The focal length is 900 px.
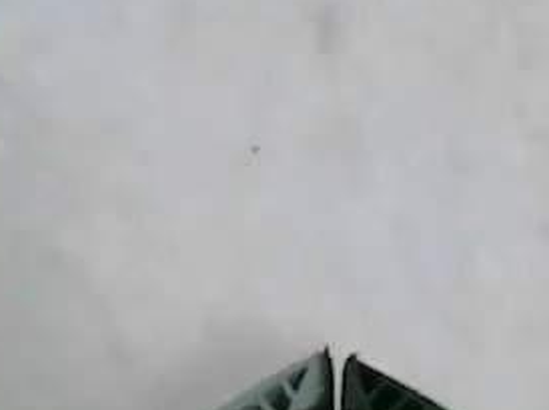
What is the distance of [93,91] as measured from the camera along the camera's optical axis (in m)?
0.181

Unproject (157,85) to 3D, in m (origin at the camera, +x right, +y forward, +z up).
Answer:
(-0.022, 0.180, 0.023)

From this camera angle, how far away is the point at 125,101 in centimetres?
17.9

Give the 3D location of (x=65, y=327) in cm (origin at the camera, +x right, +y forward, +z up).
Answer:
(-3.8, 17.0, -2.2)

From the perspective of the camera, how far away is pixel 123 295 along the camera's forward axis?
0.561 ft

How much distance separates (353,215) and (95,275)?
49 mm

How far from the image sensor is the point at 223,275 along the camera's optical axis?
0.555 feet

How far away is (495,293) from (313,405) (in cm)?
5.8

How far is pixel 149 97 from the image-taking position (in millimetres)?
179

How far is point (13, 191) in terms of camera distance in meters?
0.178

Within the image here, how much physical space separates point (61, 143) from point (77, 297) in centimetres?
3.0

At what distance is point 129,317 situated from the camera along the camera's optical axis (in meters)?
0.170

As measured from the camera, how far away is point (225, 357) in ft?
0.544

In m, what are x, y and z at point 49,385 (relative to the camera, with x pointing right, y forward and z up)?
(-0.040, 0.168, -0.032)

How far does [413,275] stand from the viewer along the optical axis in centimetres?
16.6

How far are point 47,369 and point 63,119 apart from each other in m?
0.047
